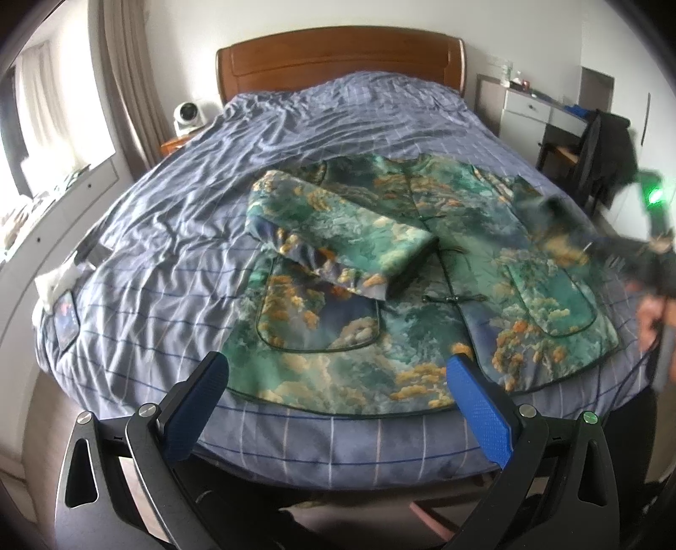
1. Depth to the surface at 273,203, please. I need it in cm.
The camera is 40.0 centimeters from the surface at 273,203.
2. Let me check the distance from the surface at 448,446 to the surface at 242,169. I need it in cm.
Straight line: 77.5 centimeters.
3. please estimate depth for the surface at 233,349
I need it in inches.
Depth: 10.4 inches.
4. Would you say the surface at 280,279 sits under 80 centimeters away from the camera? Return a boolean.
True
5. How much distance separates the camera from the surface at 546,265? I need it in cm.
The depth is 32.8 centimeters.
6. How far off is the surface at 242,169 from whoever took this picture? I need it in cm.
Its depth is about 67.0 centimeters.
